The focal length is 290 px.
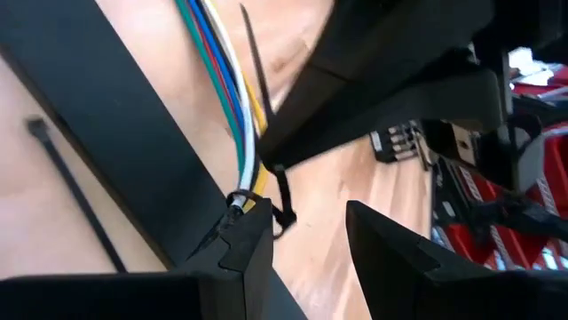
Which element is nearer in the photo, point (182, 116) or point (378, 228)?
point (378, 228)

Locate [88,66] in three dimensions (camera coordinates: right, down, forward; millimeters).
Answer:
(-95, -47, 137)

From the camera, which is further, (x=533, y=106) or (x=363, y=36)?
(x=533, y=106)

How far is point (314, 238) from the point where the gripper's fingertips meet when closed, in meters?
0.139

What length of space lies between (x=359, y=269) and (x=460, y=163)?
92mm

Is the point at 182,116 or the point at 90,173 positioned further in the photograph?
the point at 182,116

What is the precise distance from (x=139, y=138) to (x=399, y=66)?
12.7 cm

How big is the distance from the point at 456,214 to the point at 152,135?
80.7cm

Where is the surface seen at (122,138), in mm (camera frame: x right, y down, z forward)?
(-80, -12, 140)

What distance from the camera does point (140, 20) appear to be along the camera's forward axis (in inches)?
6.68

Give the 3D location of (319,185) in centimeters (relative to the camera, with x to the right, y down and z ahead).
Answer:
(3.1, 2.1, 27.0)

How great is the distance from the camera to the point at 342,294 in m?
0.248

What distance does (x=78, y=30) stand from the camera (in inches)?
5.46

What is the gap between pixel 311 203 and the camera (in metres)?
0.251

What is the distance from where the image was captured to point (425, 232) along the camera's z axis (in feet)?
1.598

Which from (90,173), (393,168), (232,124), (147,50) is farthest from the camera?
(393,168)

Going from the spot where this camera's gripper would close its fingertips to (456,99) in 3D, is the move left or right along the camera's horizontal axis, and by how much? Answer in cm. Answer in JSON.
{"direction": "right", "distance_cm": 4.5}

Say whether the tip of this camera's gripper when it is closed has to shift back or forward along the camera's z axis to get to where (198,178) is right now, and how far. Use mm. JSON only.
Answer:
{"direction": "forward", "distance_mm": 58}

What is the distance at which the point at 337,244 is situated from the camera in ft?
0.866

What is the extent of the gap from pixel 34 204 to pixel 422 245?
0.137m

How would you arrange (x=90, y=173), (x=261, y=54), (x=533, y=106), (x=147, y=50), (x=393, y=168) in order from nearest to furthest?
1. (x=90, y=173)
2. (x=147, y=50)
3. (x=261, y=54)
4. (x=393, y=168)
5. (x=533, y=106)

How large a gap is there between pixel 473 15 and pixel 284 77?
0.211 metres

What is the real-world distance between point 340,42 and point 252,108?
147 mm

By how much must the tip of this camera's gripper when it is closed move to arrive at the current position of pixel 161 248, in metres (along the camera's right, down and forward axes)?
(-0.071, 0.022, 0.029)

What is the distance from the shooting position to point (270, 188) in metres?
0.215

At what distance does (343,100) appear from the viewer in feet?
0.272

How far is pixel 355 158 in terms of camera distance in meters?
0.348
